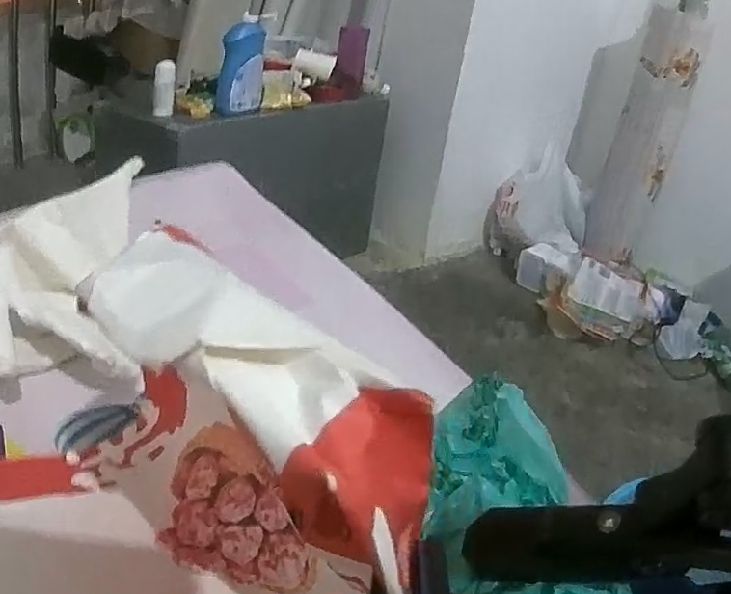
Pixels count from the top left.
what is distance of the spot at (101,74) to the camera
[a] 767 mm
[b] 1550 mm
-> b
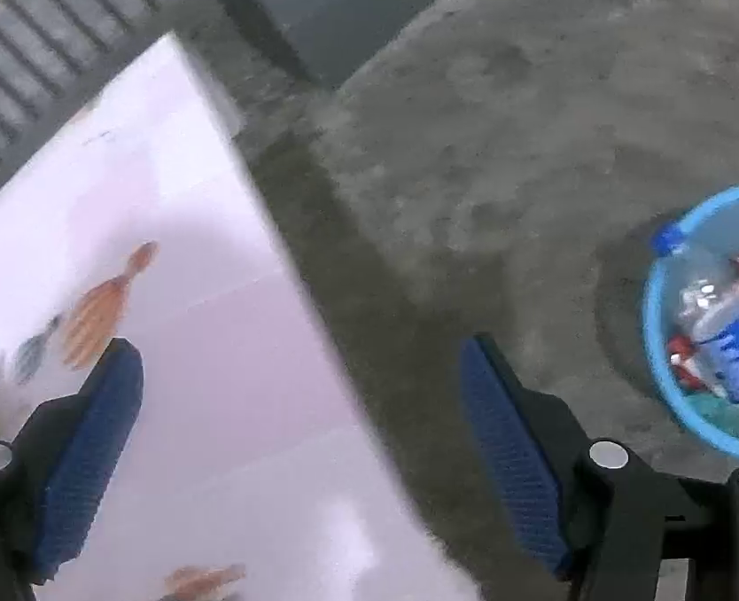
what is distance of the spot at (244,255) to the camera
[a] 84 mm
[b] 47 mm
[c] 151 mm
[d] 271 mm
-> d
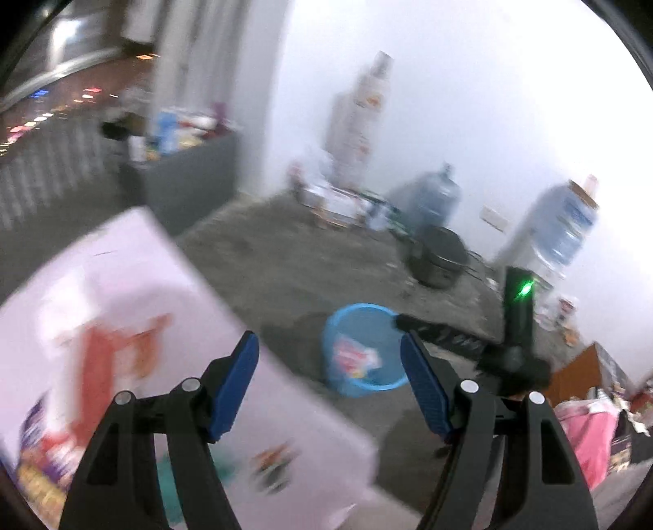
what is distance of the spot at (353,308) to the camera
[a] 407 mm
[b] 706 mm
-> b
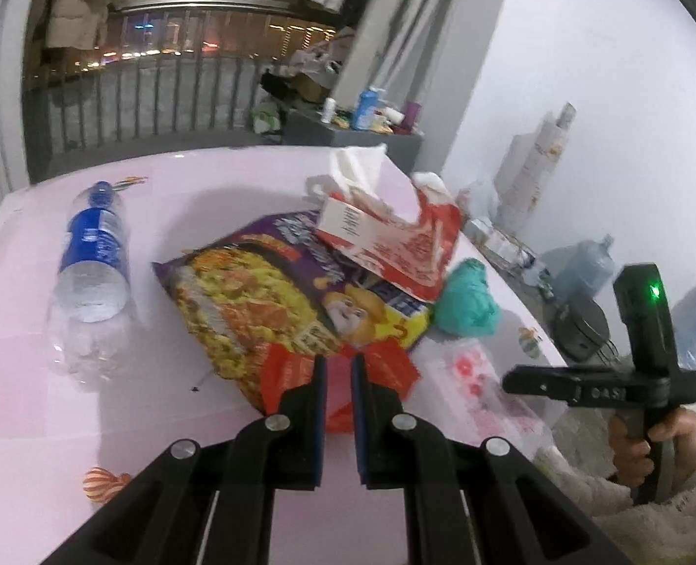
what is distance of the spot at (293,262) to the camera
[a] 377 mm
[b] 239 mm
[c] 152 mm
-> b
